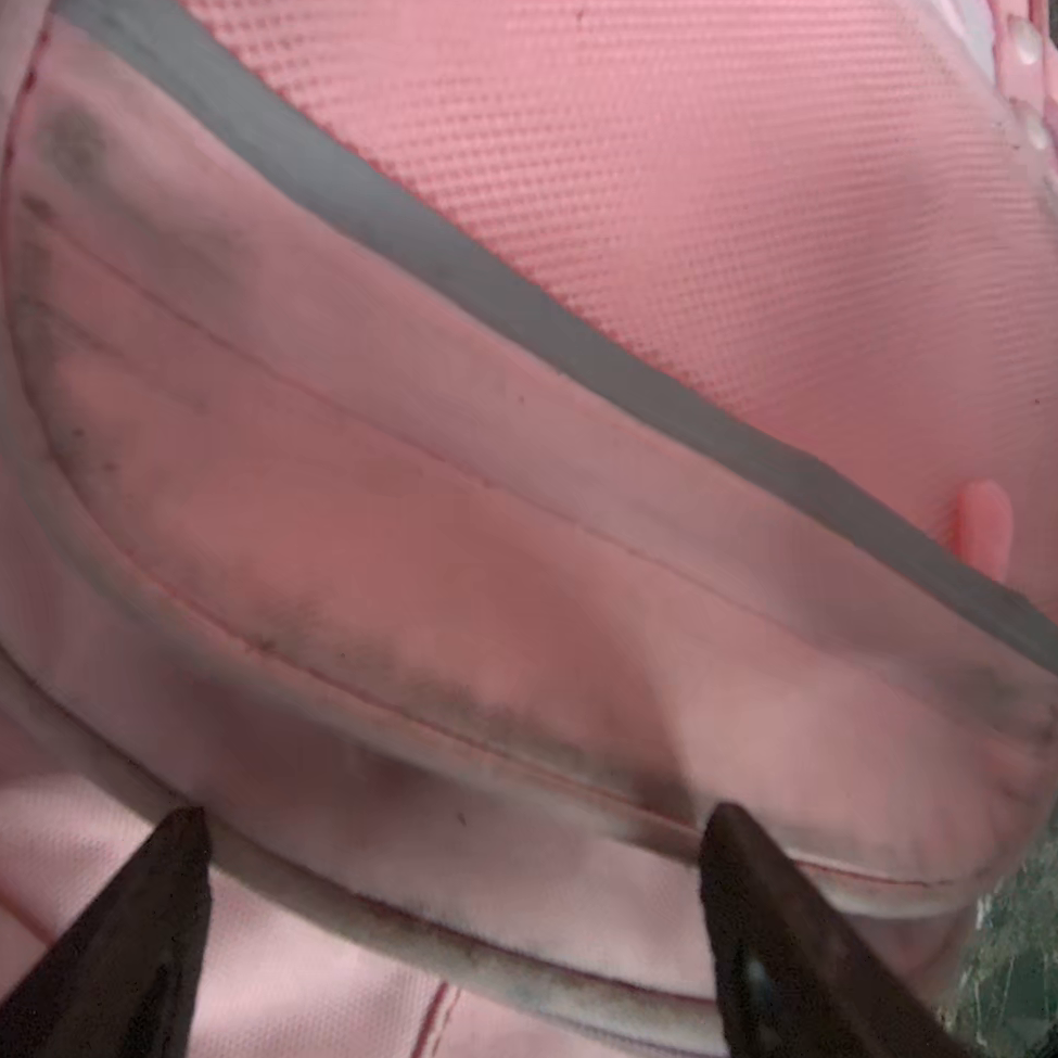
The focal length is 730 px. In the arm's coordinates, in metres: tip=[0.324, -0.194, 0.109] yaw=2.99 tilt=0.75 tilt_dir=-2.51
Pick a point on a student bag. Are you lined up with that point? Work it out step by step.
Student bag: pixel (556, 193)
Spot straight below the gripper: (441, 852)
Gap right in the picture ≈ 0.017 m
Gap up in the picture ≈ 0.082 m
Picture right, in the arm's axes = (cos(yaw), sin(yaw)) = (cos(2.99), sin(2.99)) = (-0.989, 0.151)
Picture up, in the arm's axes = (-sin(yaw), cos(yaw)) = (-0.151, -0.989)
Move = gap right · picture right + gap up · picture up = 0.017 · (-0.989, 0.151) + 0.082 · (-0.151, -0.989) = (-0.029, -0.079) m
New position = tip + move = (0.324, -0.194) + (-0.029, -0.079) = (0.295, -0.273) m
Length of the move = √((-0.029)² + (-0.079)²) = 0.084 m
Lined up (within 0.02 m)? 0.084 ≥ 0.02, so no
